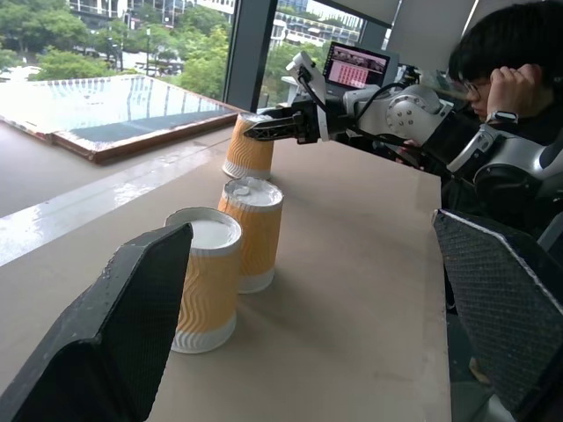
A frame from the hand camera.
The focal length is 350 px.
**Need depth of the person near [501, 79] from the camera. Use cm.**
65.8 cm

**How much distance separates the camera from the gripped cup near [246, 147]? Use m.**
0.479 m

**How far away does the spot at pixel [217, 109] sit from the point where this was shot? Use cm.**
75.7 cm

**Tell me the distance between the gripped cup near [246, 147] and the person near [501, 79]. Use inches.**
20.8 in

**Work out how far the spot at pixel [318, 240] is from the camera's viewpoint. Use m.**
0.418 m

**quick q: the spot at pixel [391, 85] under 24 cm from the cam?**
nope

